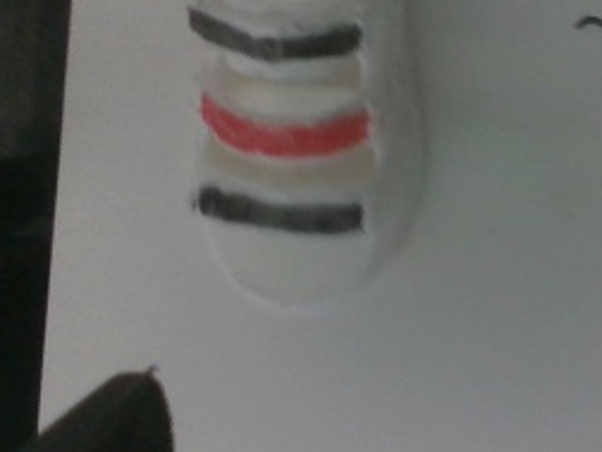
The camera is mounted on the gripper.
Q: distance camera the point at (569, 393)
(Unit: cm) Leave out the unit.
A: 27.8
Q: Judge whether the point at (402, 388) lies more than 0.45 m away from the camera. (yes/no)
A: No
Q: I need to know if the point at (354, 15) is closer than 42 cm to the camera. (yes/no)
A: Yes
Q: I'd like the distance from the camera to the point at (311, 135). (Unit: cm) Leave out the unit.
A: 24.1
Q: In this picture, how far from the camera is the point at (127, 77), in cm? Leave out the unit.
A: 29.4
